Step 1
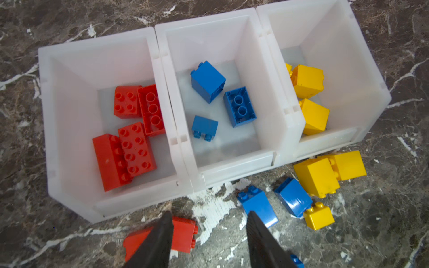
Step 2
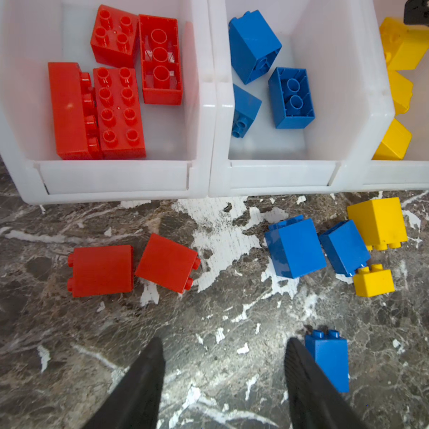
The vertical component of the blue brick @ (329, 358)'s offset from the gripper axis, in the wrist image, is 104 millimeters down.
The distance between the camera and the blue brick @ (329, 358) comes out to 202 millimeters.
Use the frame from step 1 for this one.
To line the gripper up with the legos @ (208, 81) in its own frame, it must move 55 millimeters up.
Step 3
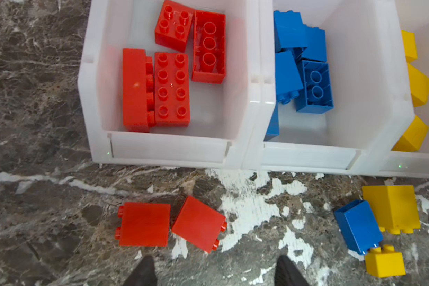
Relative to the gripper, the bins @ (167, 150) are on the left.
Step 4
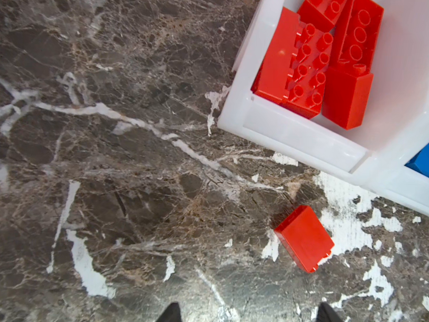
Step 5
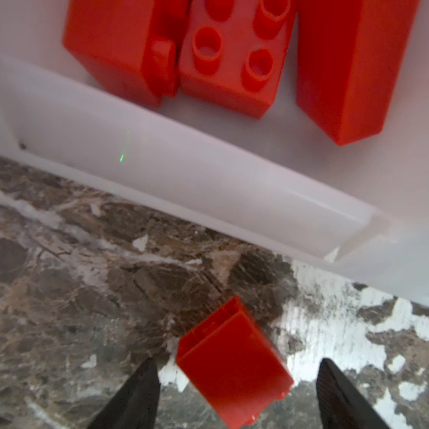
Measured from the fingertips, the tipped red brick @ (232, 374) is 7 millimeters away.
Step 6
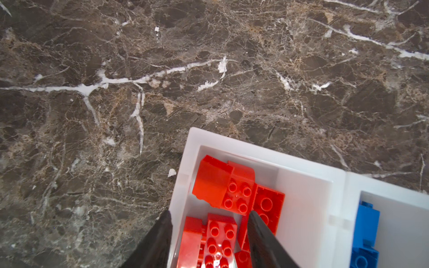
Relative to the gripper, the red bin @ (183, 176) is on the left.
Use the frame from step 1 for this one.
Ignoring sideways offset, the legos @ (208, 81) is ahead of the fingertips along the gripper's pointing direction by 154 millimeters.
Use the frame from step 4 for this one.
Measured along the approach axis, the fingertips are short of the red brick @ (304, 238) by 86 millimeters.
